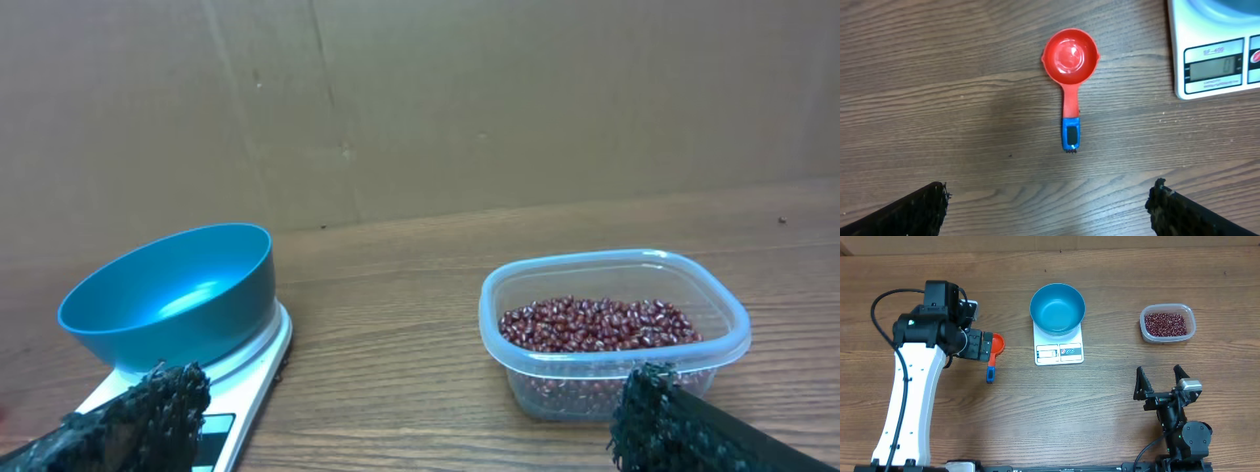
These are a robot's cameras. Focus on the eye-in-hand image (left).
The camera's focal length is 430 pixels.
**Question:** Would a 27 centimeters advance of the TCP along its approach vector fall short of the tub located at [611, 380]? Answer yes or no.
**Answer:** no

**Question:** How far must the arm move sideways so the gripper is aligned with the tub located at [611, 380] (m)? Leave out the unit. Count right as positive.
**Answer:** 0.109

